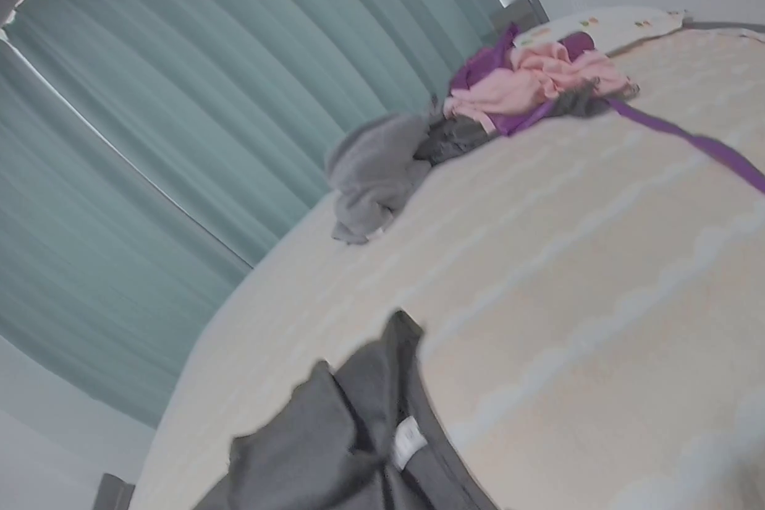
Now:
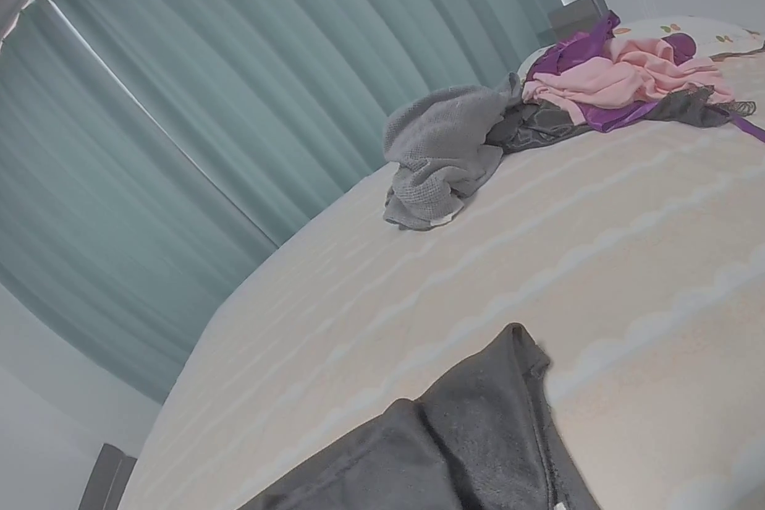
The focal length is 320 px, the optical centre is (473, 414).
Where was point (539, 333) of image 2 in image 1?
[419, 314]
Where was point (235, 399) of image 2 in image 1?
[223, 403]
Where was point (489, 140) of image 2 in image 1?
[417, 157]
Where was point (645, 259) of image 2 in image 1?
[499, 245]
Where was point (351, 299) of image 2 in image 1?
[308, 308]
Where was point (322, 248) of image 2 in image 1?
[289, 266]
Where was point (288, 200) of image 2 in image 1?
[261, 225]
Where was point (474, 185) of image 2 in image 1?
[403, 199]
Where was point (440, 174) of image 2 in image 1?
[368, 196]
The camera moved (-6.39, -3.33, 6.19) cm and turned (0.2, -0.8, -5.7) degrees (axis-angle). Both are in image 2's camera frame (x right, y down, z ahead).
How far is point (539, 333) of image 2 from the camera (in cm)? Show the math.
In image 1: (419, 314)
Lens distortion: small
With the camera's turn undone = (419, 314) rotated by (-0.2, 0.8, 5.7) degrees = (434, 311)
Disparity in x = 434 - 539 = -105 px
Pixels from centre = 434 - 473 = -39 px
Depth = (focal length · move right - pixels from centre · move ahead) / disparity = (320 · (-6.39) - (-39) · 6.19) / (-105) = (-2044.8 - (-241.41)) / (-105) = -1803.39 / (-105) = 17.2 cm
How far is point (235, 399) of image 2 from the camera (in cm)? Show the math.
In image 1: (223, 403)
Lens distortion: too large to triangulate
Depth ≈ 36.2 cm
